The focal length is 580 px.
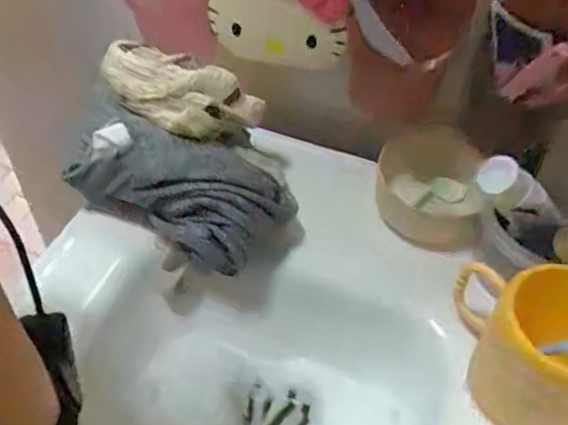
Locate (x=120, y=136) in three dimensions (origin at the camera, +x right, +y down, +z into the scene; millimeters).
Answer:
(-138, -64, 486)

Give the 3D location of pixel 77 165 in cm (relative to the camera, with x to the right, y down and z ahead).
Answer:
(-17.7, -4.1, 49.7)

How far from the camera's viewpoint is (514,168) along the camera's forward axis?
420 mm

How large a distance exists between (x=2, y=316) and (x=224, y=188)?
0.713 feet

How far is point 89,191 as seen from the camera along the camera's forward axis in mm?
504

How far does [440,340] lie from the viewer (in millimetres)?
486

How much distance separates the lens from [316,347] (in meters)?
0.52

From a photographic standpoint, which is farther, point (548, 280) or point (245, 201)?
point (245, 201)

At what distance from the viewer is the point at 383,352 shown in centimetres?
50.7

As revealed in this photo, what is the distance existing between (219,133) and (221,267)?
11.9 centimetres

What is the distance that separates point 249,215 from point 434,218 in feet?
0.55

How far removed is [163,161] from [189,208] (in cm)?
4.4

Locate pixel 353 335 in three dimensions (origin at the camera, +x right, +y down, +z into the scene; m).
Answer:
(0.061, 0.109, 0.511)

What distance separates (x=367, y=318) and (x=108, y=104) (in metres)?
0.29

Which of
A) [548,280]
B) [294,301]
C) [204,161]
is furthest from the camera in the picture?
[294,301]

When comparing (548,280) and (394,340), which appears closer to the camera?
(548,280)

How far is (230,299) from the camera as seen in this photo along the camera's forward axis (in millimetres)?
524

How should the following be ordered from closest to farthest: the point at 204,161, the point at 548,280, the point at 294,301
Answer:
the point at 548,280 < the point at 204,161 < the point at 294,301

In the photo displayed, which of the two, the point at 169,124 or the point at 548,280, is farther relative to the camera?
the point at 169,124

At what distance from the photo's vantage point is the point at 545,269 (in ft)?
1.29

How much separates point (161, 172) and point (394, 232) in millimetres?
219

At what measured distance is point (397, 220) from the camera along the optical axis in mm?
546

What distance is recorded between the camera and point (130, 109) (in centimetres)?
49.8
